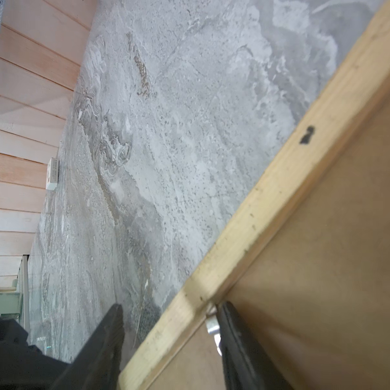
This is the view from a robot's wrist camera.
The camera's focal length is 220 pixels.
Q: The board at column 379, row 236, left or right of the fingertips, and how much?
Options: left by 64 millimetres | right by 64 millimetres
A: right by 64 millimetres
